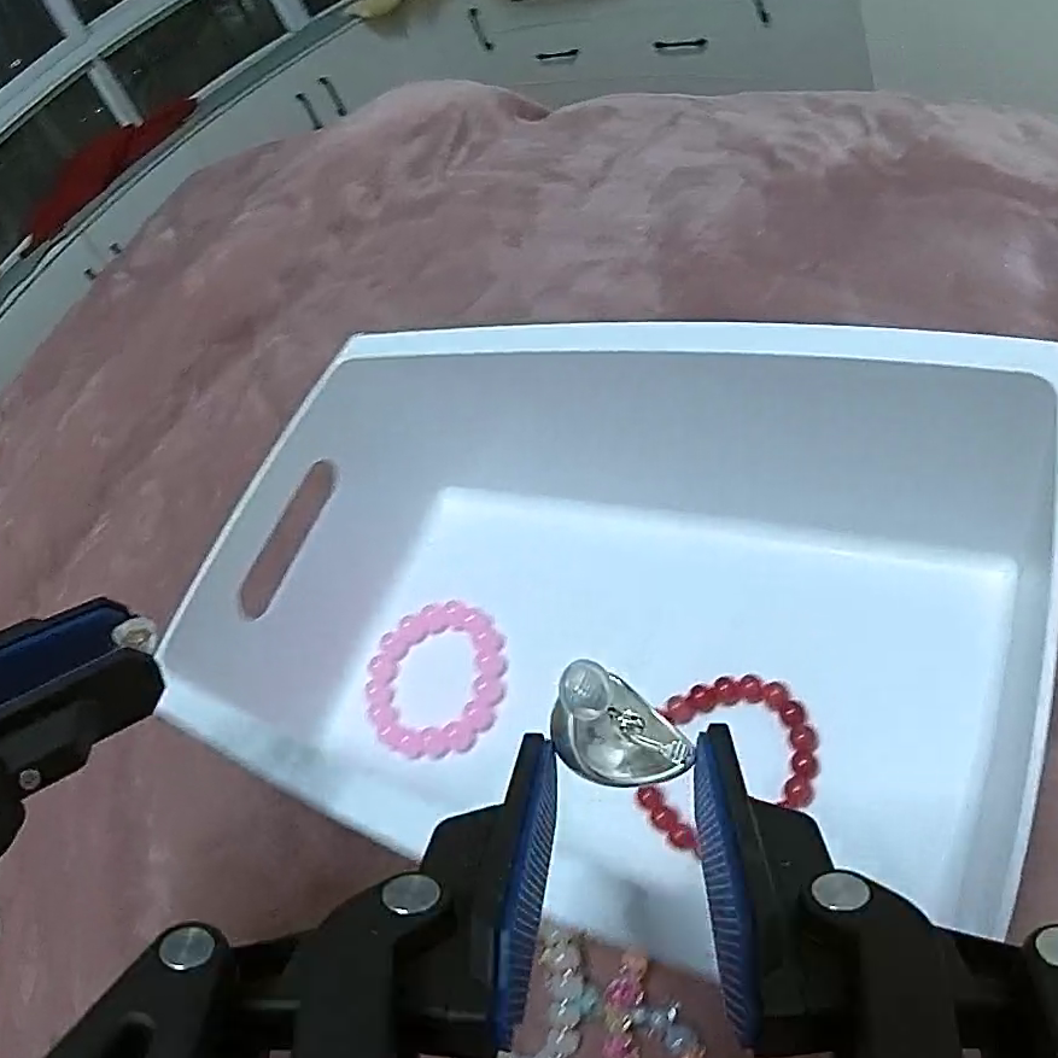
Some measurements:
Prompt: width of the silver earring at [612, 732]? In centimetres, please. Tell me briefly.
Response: The real width of the silver earring at [612, 732] is roughly 2.3 centimetres.

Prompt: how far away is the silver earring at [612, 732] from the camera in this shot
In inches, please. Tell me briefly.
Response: The estimated depth of the silver earring at [612, 732] from the camera is 4.7 inches.

